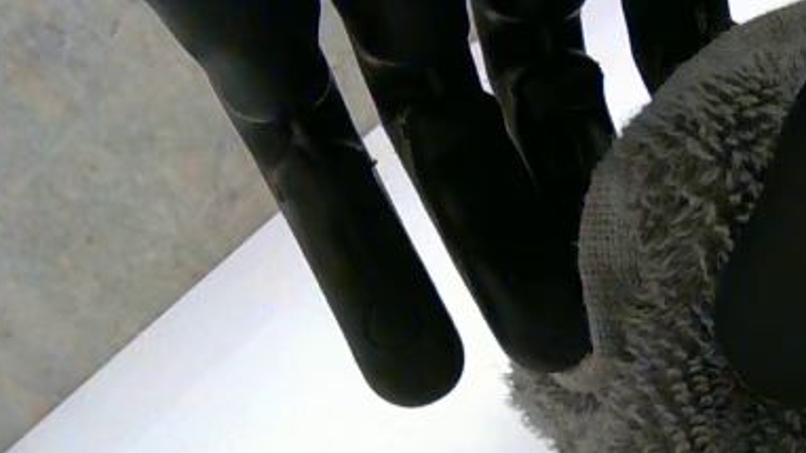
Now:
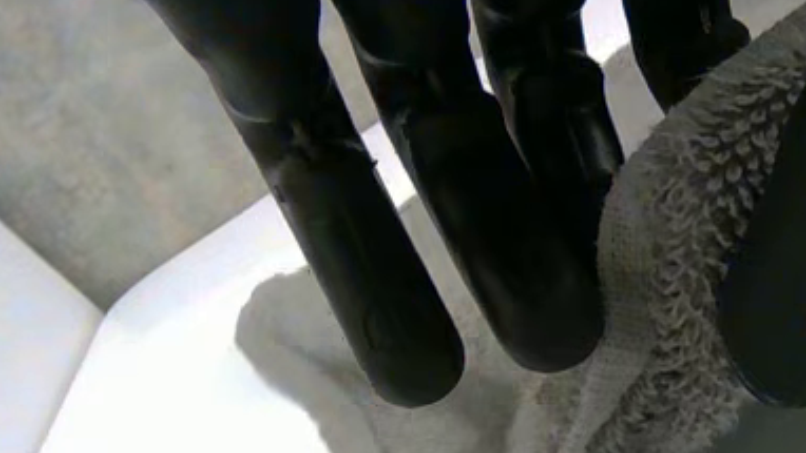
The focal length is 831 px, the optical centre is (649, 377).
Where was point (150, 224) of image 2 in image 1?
out of view
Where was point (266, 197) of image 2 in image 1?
[128, 346]
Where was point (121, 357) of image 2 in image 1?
out of view
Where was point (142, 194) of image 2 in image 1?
out of view
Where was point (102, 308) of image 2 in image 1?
out of view
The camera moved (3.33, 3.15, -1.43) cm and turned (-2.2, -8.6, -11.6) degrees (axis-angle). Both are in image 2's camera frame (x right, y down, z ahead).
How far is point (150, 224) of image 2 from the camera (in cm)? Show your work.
In image 1: out of view, so can't triangulate
Depth by eye ~ 64.8 cm
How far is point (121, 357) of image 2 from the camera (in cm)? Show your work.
In image 1: out of view, so can't triangulate
Depth by eye ~ 54.1 cm
